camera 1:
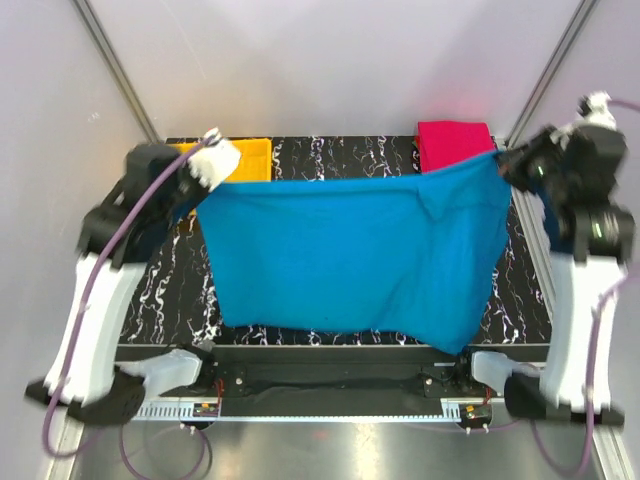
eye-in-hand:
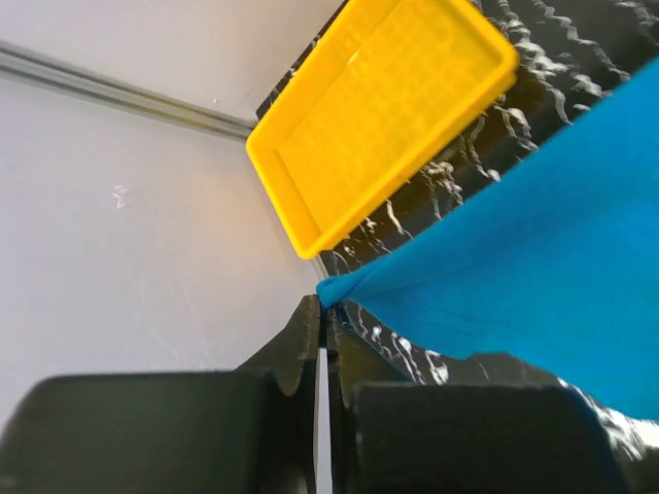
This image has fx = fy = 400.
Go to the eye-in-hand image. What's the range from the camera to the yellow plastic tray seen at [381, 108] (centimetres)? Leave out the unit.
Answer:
57.6
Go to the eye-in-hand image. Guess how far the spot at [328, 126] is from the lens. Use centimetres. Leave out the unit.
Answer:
63.8
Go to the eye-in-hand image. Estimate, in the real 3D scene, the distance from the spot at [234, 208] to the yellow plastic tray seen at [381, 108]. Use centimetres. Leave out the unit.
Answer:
27.4
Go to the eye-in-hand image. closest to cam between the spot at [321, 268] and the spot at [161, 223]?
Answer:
spot at [161, 223]
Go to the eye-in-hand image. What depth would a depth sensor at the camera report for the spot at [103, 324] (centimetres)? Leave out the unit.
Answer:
40.7
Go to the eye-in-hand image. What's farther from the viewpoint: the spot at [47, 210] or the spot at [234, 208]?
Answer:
spot at [234, 208]
